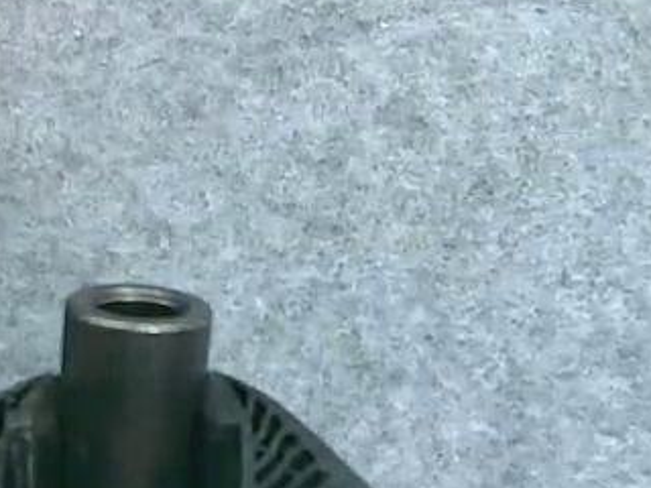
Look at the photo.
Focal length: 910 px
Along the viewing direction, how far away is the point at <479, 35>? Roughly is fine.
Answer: 19 centimetres
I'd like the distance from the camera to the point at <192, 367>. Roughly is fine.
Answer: 12 centimetres
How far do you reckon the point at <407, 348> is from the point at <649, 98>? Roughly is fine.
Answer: 7 centimetres
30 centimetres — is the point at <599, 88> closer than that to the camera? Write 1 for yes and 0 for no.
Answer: 1
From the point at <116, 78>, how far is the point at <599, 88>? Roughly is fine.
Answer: 10 centimetres
